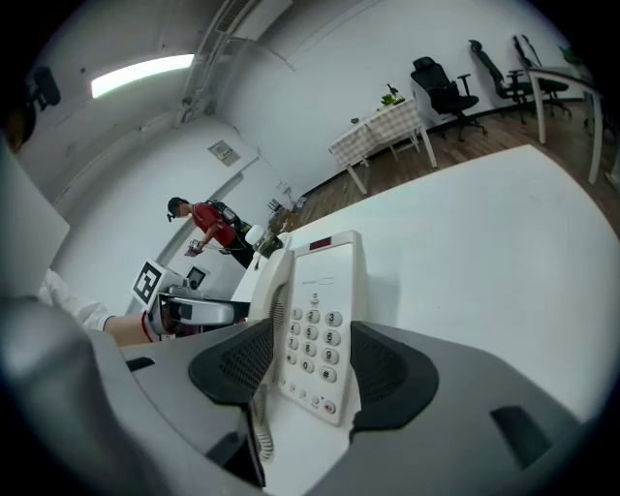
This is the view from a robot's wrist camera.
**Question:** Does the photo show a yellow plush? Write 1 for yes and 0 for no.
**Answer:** 0

